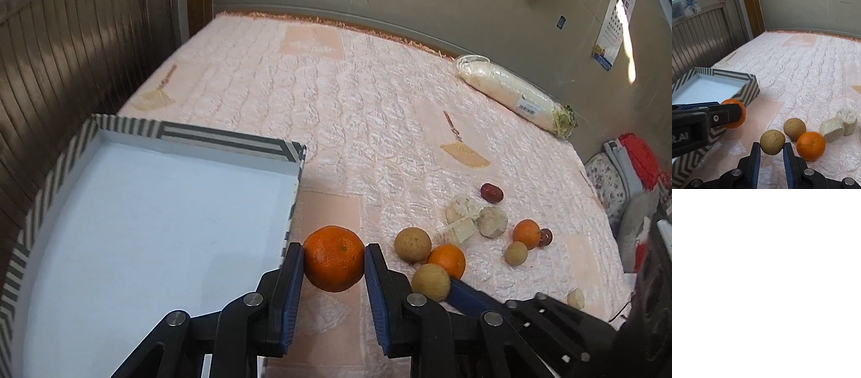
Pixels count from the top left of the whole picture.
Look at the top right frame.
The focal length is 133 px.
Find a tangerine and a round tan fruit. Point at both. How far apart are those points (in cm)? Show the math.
Tangerine: pixel (810, 146), depth ~ 12.6 cm
Round tan fruit: pixel (772, 142), depth ~ 11.7 cm
Gap in the image plane ~ 3.9 cm
Depth gap = 12.6 - 11.7 = 0.9 cm
Total distance = sqrt(gap in the image plane**2 + depth gap**2) = sqrt(3.9**2 + 0.9**2) = 4.0 cm
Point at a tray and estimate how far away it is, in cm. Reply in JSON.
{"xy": [725, 74], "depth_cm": 25.8}
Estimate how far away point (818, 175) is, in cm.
7.3
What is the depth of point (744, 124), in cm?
19.2
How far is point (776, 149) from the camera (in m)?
0.116
